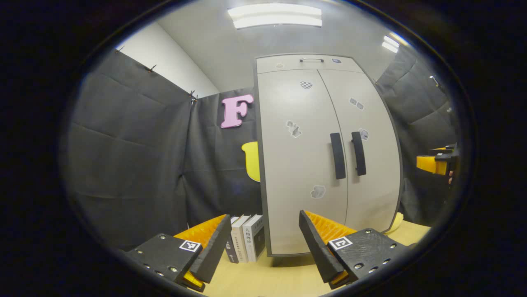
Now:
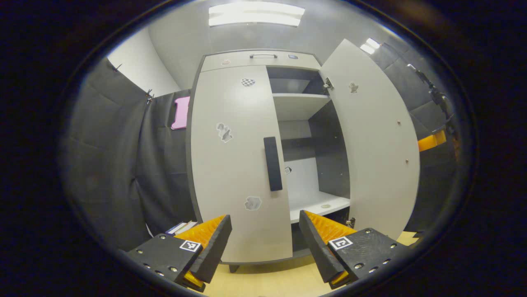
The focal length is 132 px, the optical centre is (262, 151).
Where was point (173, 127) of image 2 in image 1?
[222, 126]
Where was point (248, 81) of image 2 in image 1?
[306, 84]
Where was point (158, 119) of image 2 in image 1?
[206, 118]
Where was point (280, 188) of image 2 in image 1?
[343, 177]
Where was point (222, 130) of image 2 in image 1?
[292, 127]
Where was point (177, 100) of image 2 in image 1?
[224, 101]
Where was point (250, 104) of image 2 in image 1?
[313, 104]
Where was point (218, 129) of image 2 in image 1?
[288, 126]
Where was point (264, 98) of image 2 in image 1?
[323, 99]
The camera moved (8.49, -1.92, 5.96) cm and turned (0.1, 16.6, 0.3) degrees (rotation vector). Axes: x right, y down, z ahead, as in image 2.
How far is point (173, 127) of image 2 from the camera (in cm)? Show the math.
Same point in image 1: (222, 126)
Lens distortion: too large to triangulate
Depth ≈ 84.9 cm
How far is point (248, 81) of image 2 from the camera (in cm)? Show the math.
Same point in image 1: (306, 84)
Lens distortion: too large to triangulate
Depth ≈ 38.6 cm
